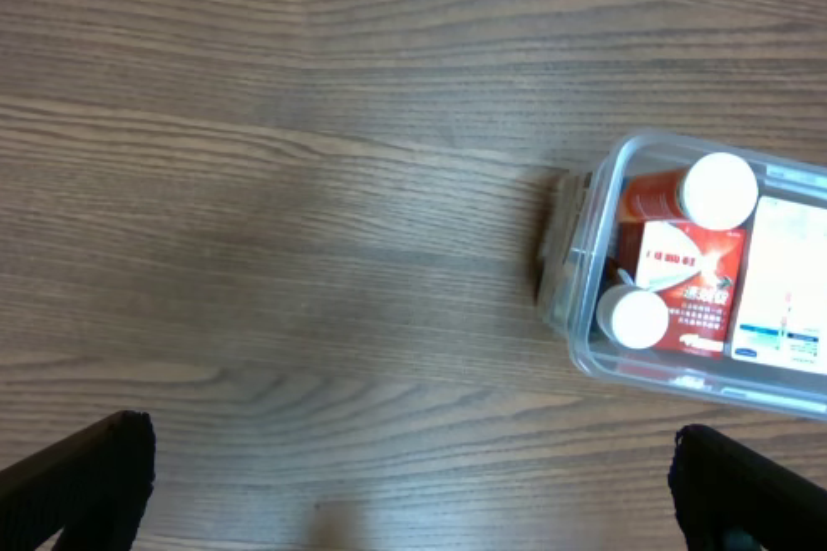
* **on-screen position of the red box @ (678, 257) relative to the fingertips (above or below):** Above.
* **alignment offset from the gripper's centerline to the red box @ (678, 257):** 172mm right, 84mm down.
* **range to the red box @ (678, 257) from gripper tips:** 307mm.
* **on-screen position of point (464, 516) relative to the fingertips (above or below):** Below.
